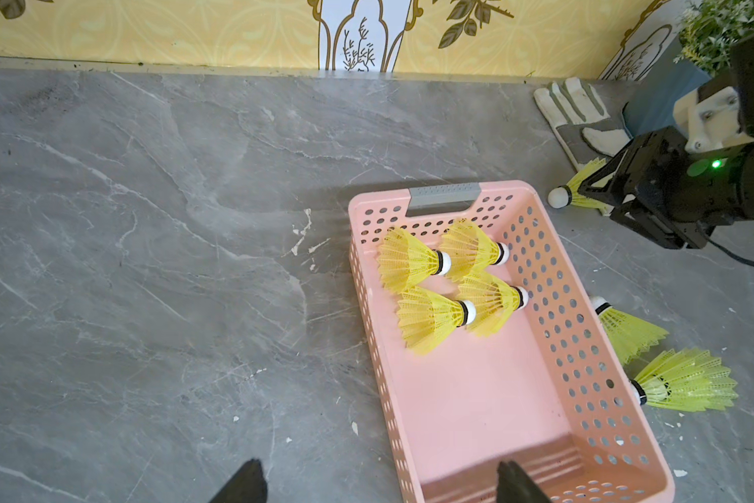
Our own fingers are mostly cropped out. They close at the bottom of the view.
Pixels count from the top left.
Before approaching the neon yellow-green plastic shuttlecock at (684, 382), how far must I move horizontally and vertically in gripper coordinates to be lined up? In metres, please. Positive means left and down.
(-0.321, 0.152)
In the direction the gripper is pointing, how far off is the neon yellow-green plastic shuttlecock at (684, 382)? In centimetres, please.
20.8
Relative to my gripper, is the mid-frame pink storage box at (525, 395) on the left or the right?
right
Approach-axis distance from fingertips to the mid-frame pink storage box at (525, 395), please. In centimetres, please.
21.1
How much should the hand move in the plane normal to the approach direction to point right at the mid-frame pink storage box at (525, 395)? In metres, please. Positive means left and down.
(-0.161, 0.170)
